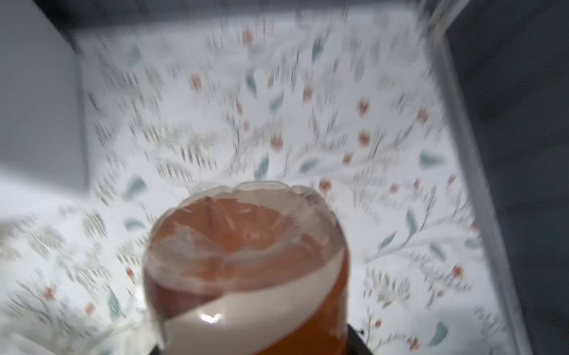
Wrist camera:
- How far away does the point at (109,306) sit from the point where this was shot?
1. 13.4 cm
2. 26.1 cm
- 2.
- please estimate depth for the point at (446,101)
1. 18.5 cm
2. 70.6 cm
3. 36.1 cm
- 3.
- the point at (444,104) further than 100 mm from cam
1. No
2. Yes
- 2.
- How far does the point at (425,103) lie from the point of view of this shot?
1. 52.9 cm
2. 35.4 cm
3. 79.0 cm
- 2.
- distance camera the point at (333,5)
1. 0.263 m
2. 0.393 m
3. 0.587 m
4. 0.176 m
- 2.
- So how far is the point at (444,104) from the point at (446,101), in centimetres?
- 0.7 cm
